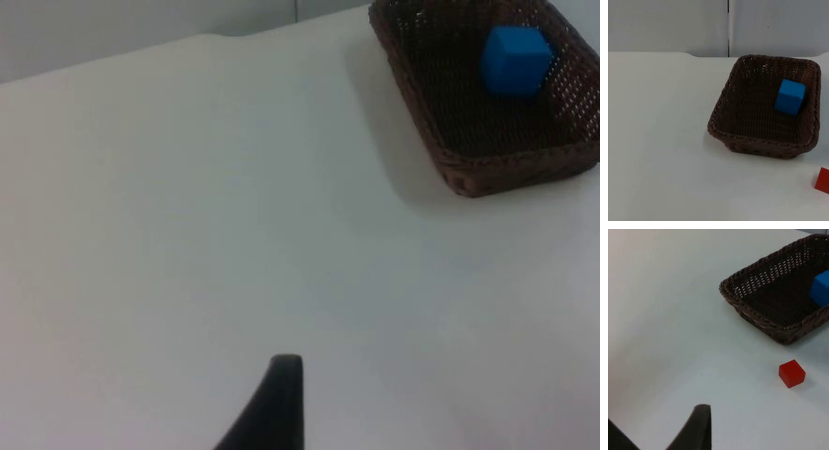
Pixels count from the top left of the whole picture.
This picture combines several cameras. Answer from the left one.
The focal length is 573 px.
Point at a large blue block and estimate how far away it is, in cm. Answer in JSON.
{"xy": [513, 60], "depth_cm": 57.5}
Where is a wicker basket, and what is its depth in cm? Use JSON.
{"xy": [413, 93], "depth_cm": 53.2}
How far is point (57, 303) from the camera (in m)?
0.47
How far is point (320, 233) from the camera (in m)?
0.52
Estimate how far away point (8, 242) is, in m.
0.52
